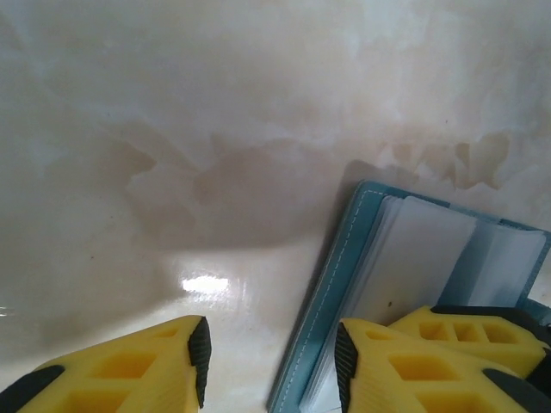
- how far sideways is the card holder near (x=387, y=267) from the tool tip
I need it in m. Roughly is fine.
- The TCP must translate sideways to align with the card holder near (x=387, y=267), by 0.04 metres right.
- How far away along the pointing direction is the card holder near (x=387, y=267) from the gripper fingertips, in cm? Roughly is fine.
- Along the tool axis, the card holder near (x=387, y=267) sits beyond the tool tip by 4 centimetres.
